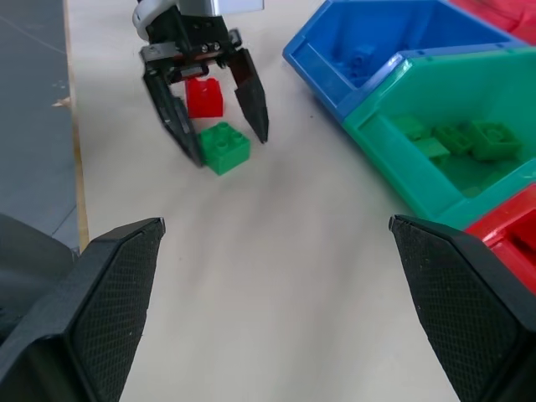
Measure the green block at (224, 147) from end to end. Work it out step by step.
Real size ≈ 3.4 cm
Edge pixels: (212, 127), (236, 166)
Size in pixels = sqrt((236 - 212)^2 + (166 - 127)^2) = 46 px
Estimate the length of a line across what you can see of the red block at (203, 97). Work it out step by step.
Real size ≈ 3.0 cm
Edge pixels: (203, 81), (205, 117)
Size in pixels = sqrt((205 - 203)^2 + (117 - 81)^2) = 36 px
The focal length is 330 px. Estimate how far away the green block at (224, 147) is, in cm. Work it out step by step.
Depth = focal length * real size / size in pixels = 330 * 3.4 / 46 = 24.4 cm
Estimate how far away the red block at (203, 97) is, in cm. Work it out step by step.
Depth = focal length * real size / size in pixels = 330 * 3.0 / 36 = 27.5 cm
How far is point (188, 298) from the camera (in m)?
0.19
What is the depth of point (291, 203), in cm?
24.7
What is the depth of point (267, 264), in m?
0.21
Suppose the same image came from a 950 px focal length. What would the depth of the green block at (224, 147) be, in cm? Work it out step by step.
Depth = focal length * real size / size in pixels = 950 * 3.4 / 46 = 70.2 cm
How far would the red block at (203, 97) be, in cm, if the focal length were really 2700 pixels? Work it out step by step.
Depth = focal length * real size / size in pixels = 2700 * 3.0 / 36 = 225.0 cm
